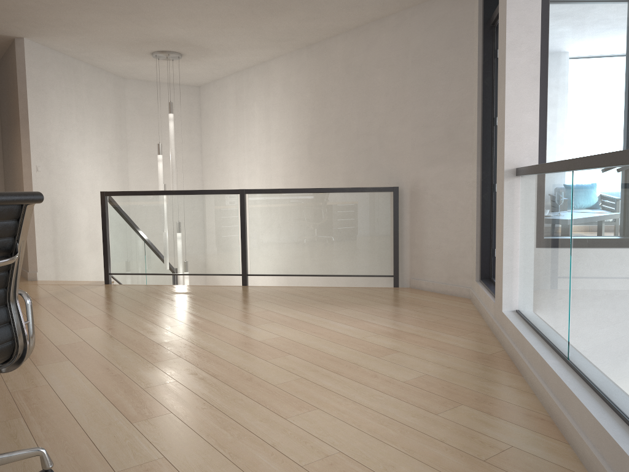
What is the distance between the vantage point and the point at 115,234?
585 cm

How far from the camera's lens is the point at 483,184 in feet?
14.6

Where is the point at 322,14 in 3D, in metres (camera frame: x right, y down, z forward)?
(0.08, -2.18, 5.35)

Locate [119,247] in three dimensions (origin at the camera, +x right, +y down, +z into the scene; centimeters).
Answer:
(-210, 13, 586)

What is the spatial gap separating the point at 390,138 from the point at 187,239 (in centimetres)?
235

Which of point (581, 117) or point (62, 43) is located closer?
point (581, 117)

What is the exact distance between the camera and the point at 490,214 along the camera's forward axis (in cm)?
446

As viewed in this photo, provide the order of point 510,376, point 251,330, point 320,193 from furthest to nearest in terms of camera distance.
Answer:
point 320,193 → point 251,330 → point 510,376

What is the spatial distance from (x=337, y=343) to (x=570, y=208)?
168cm

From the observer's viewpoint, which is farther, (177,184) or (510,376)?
(177,184)

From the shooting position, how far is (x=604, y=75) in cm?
340

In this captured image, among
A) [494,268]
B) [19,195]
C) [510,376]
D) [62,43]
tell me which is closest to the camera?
[19,195]

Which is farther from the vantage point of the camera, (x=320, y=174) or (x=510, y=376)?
(x=320, y=174)

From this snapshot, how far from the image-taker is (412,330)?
3774 millimetres

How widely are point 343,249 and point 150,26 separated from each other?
10.0ft

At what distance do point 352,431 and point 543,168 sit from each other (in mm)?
1597

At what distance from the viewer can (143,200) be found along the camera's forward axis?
18.9 feet

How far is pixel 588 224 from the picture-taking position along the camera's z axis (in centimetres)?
217

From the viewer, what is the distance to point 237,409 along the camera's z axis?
8.08 ft

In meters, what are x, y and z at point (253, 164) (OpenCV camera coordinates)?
(-0.86, -1.01, 7.70)

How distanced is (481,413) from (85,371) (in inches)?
82.7

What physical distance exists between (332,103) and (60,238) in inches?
144

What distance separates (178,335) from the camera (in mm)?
3739
